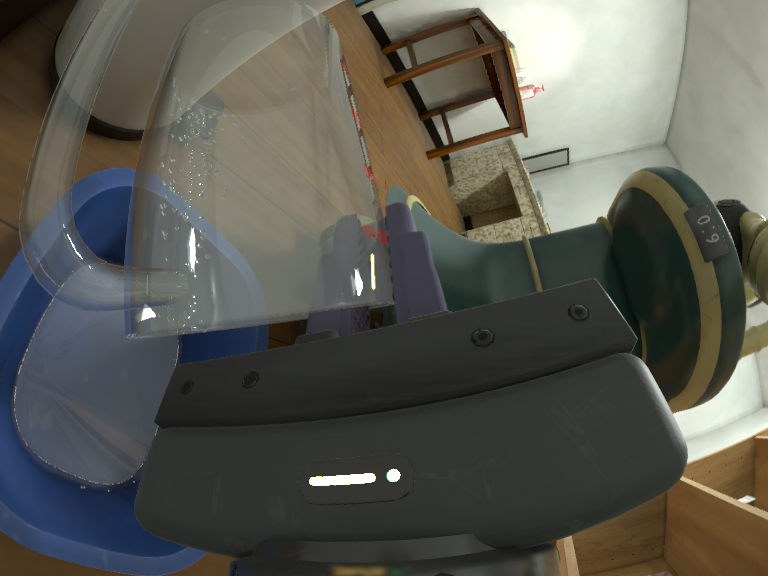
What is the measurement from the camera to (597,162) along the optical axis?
275.9cm

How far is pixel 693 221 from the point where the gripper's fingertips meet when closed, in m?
0.33

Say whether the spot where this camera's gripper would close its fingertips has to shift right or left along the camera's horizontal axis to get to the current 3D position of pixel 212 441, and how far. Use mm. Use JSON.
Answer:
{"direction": "left", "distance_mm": 32}

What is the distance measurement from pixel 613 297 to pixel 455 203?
2754mm

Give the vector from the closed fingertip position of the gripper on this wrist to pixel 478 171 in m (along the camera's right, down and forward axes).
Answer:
(0.856, -1.022, 2.566)

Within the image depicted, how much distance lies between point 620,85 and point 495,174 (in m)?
1.52

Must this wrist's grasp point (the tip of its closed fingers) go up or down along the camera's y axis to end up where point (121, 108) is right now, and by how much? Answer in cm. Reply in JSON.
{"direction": "up", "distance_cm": 17.2}

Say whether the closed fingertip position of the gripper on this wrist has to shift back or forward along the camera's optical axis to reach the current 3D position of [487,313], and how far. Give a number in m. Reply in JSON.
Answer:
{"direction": "back", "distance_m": 0.086}

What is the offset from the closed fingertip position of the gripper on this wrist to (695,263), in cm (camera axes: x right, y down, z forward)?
(31.8, 0.4, 6.9)

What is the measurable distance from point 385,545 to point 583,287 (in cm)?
6.1

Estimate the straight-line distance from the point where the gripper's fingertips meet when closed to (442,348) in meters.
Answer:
0.10

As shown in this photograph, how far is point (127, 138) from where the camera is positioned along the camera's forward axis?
289 millimetres

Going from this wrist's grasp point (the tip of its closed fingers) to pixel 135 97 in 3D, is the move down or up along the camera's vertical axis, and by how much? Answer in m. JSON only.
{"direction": "up", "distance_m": 0.177}

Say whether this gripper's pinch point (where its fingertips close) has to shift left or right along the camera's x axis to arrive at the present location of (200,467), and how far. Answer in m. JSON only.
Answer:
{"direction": "left", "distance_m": 0.033}

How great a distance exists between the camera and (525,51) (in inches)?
71.63

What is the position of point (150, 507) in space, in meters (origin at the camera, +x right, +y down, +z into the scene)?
(-0.048, 0.045, 0.044)

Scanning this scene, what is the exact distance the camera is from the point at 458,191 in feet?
9.44

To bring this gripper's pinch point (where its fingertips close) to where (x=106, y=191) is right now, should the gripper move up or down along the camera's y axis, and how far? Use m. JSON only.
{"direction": "up", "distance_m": 0.049}

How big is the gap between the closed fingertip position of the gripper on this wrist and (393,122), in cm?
164.6

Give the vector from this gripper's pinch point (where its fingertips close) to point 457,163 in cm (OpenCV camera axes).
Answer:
(69.6, -114.4, 270.2)
